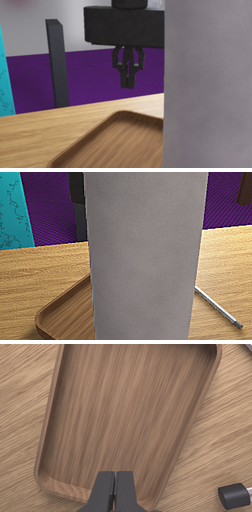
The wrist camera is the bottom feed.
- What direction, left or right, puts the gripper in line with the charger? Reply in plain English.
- Right, as far as I can tell.
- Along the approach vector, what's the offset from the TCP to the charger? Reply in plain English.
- Something like 10.9 cm.
